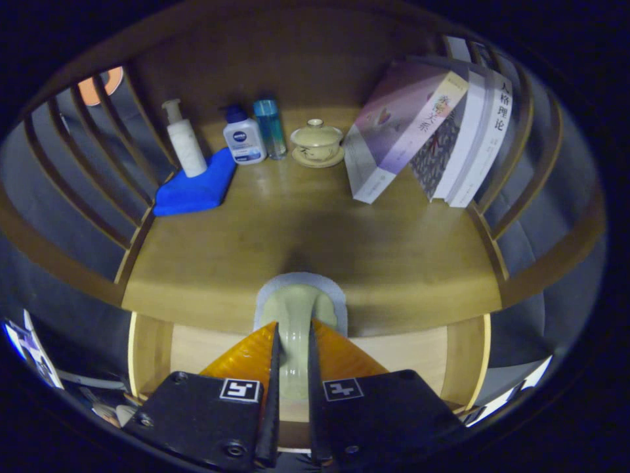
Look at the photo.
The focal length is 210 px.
please estimate depth for the folded blue cloth
(Unit: mm) Leave out the unit. Answer: 297
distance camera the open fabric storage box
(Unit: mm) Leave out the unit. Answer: no open fabric storage box in this image
Please compare the point at (167, 151) and the blue cap at pixel (235, 114) and say which is nearer to the camera. Answer: blue cap at pixel (235, 114)
